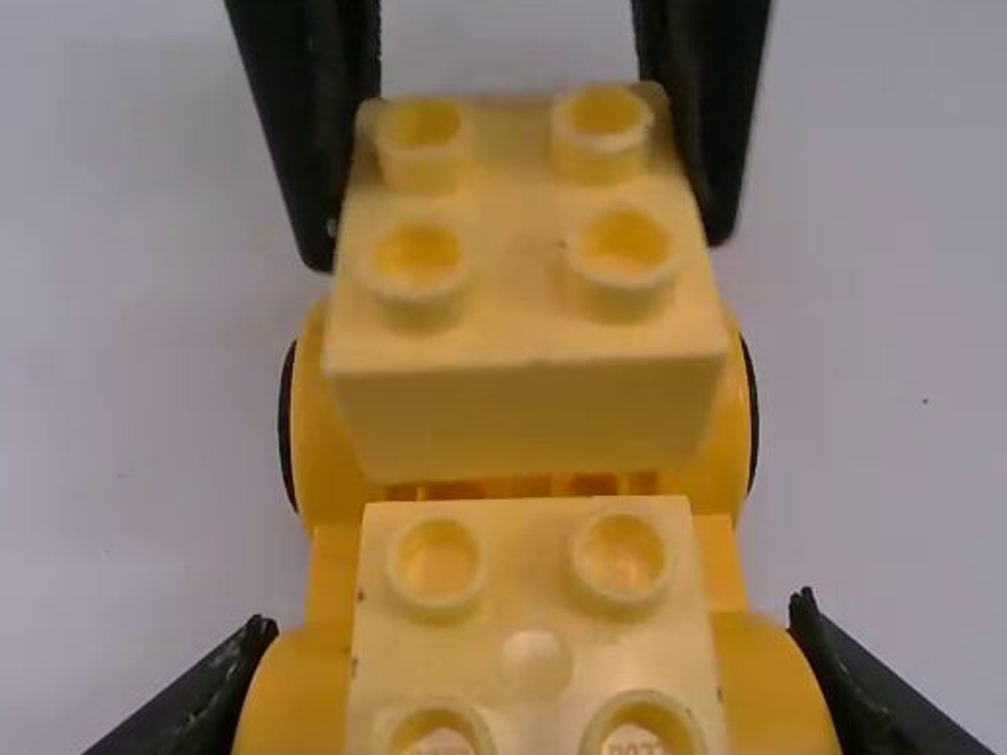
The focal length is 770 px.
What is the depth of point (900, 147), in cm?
16.6
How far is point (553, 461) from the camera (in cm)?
8.3
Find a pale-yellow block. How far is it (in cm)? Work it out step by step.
Pixel: (537, 705)
Edge pixels: (352, 671), (715, 671)
Apparent size = 715 - 352 = 363 px
Physical size: about 3.3 cm
Distance from the camera = focal length * physical size / apparent size = 770 * 3.3 / 363 = 7.0 cm
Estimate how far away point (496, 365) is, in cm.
7.1
